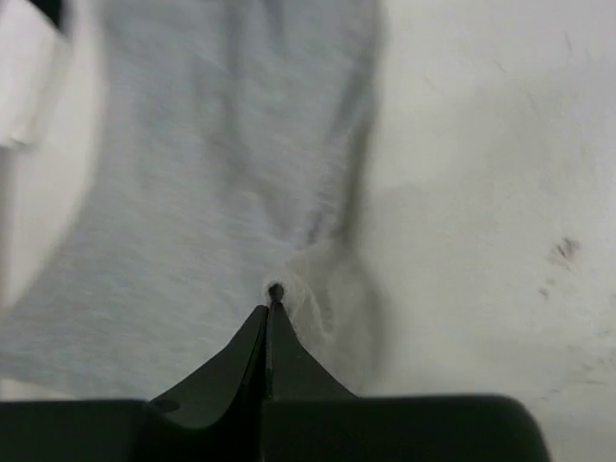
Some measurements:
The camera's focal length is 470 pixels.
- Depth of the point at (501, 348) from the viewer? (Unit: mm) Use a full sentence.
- Seen from the camera, the point at (501, 348) lies at a depth of 192 millimetres.
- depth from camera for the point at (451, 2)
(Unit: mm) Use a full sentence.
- From where the picture was taken, the point at (451, 2) is about 223 millimetres away.
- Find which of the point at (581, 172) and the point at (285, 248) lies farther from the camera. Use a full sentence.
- Checking the point at (581, 172) against the point at (285, 248), the farther from the camera turns out to be the point at (285, 248).
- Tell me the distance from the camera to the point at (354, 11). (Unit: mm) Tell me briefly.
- The scene depth at the point at (354, 11) is 261 millimetres.
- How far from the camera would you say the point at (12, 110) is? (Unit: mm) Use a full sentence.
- Relative to the camera, the point at (12, 110) sits at a depth of 582 millimetres.
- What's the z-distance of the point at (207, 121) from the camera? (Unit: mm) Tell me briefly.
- The depth of the point at (207, 121) is 336 millimetres.
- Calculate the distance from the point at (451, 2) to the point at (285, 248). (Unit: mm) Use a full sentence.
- The segment joining the point at (451, 2) and the point at (285, 248) has a length of 147 millimetres.
